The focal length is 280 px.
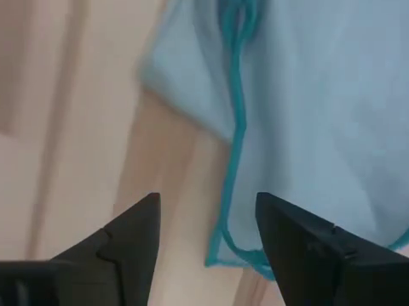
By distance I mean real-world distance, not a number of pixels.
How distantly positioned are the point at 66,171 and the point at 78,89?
0.149 feet

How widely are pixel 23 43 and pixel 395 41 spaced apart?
206 mm

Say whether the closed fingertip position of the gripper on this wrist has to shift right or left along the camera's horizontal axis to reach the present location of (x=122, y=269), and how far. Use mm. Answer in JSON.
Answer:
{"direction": "left", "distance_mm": 20}

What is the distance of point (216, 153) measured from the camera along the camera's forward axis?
6.38 inches

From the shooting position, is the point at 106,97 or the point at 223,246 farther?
the point at 223,246

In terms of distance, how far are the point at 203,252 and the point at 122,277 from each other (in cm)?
12.0

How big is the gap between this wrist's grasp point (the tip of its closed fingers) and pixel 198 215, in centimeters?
6.1

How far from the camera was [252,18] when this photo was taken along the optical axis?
15.2cm

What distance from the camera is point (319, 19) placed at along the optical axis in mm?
159

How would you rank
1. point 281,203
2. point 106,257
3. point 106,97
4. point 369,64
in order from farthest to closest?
point 369,64 → point 106,97 → point 281,203 → point 106,257

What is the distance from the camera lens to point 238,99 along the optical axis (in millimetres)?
158

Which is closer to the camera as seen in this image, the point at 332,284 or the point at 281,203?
the point at 332,284

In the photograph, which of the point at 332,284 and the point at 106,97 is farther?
the point at 106,97

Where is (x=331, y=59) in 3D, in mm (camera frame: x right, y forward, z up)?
(73, 164, 54)

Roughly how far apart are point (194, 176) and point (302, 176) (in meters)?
0.07

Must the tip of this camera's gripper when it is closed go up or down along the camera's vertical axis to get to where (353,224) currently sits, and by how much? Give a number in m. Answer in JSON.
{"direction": "down", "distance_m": 0.028}

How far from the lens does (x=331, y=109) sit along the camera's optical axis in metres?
0.17

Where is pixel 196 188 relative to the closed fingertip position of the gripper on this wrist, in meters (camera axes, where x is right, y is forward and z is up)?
(-0.007, 0.054, -0.002)

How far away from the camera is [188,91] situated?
0.15 metres

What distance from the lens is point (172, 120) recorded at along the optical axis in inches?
6.05

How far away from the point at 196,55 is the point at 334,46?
79mm

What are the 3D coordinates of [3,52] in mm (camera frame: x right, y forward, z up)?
(-102, 131, 51)

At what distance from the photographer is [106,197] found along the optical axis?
15.5 centimetres

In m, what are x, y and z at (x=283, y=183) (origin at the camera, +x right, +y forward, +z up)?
(0.048, 0.173, -0.019)

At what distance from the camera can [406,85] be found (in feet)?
0.58

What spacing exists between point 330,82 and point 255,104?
0.151 feet

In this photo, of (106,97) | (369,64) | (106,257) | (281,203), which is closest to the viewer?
(106,257)
